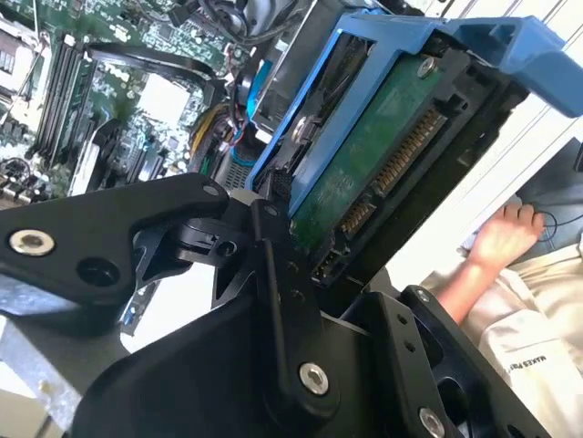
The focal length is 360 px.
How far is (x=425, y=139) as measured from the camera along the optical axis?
89 mm

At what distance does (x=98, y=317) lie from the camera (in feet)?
0.20

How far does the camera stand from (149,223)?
8.5 centimetres

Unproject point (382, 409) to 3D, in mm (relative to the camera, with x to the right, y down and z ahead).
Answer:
(19, 39, 73)

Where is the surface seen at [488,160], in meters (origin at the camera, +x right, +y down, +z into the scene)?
(0.253, -0.074, 0.457)

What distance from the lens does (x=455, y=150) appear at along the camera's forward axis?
0.286ft

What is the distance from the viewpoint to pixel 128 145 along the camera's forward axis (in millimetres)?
422

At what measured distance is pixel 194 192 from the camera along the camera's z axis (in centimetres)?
10.2

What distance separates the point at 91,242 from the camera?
0.226 ft

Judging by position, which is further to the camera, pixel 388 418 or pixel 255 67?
pixel 255 67

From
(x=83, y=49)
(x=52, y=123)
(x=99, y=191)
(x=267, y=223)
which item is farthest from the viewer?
(x=52, y=123)

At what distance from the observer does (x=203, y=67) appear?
273 millimetres

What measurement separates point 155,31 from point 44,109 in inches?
6.03

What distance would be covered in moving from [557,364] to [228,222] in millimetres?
655

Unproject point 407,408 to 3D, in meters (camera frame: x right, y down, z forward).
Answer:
(0.022, 0.036, 0.068)

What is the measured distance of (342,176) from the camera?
11.4 cm

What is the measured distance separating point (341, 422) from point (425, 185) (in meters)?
0.06

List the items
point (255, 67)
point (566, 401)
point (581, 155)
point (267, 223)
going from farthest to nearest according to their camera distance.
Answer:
point (581, 155), point (566, 401), point (255, 67), point (267, 223)

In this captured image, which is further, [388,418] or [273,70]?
[273,70]

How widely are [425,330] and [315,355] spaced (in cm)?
5.5

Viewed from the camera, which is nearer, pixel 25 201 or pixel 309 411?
pixel 309 411

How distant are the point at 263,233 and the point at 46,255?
5.2 cm

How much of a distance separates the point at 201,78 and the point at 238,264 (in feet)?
0.47
